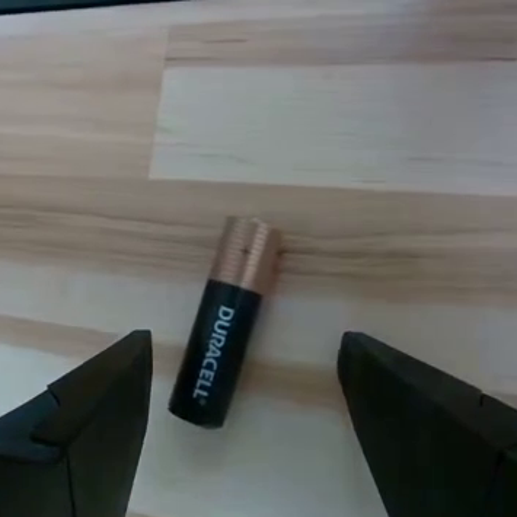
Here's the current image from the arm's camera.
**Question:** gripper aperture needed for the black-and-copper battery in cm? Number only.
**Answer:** 1.3

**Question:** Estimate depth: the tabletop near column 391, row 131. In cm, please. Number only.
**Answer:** 11.3

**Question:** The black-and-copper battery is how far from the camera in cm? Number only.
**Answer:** 10.5

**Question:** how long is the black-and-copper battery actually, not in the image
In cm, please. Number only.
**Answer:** 4.8

